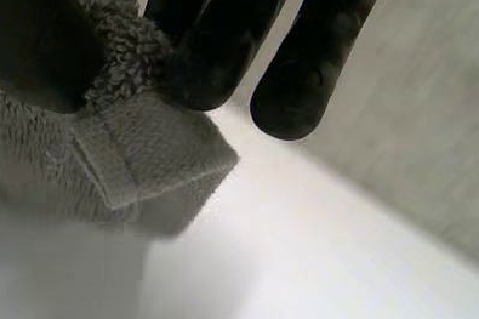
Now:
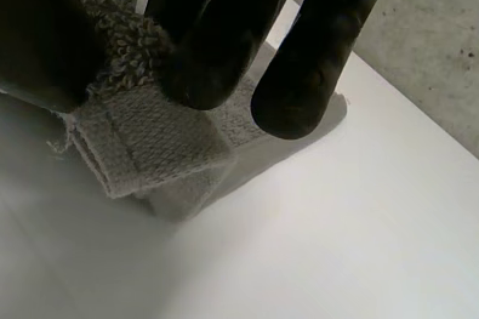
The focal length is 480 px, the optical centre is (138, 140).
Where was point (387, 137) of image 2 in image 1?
[262, 180]
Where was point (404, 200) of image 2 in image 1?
[288, 246]
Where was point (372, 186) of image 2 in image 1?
[253, 236]
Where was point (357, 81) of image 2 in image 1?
[225, 127]
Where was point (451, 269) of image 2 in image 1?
[348, 314]
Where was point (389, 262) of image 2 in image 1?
out of view
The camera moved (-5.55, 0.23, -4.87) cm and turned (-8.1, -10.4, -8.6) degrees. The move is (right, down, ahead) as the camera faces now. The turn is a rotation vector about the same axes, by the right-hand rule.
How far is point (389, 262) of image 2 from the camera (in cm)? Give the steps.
Match in image 1: out of view, so can't triangulate
Depth by eye ≈ 37.9 cm
